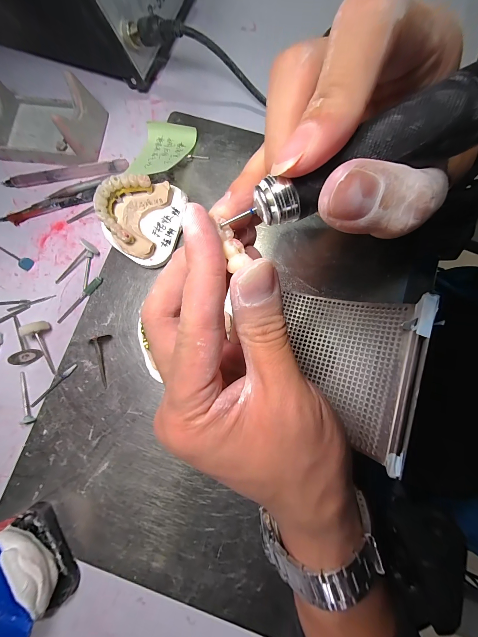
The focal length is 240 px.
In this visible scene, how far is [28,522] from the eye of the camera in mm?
192

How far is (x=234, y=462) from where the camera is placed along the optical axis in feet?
0.307

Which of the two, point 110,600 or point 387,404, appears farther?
point 110,600

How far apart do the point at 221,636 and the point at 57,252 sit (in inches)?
13.01

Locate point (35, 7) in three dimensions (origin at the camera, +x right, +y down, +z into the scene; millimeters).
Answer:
(-172, -264, 197)

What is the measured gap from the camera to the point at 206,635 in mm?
183

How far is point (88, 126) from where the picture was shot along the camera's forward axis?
0.740ft

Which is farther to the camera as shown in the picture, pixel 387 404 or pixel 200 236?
pixel 387 404

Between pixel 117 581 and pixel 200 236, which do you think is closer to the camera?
pixel 200 236

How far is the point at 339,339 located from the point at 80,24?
0.345m

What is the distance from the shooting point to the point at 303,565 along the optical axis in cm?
11.3

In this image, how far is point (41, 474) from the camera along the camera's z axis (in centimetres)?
20.3

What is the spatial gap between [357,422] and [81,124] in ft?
1.103

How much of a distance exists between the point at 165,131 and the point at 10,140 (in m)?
0.152

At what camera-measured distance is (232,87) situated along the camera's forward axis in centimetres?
24.5

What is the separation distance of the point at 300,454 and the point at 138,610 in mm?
211

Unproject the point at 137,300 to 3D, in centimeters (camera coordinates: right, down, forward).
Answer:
(-8.9, -1.8, 21.8)

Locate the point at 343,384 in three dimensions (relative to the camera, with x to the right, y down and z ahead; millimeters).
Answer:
(74, 46, 173)

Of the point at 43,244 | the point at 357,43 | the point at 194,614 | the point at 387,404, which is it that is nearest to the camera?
the point at 357,43

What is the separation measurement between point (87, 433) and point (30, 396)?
0.060 m

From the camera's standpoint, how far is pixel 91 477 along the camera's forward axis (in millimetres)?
202

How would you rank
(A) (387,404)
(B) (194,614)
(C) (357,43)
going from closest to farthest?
(C) (357,43) → (A) (387,404) → (B) (194,614)

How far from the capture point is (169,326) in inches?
4.14
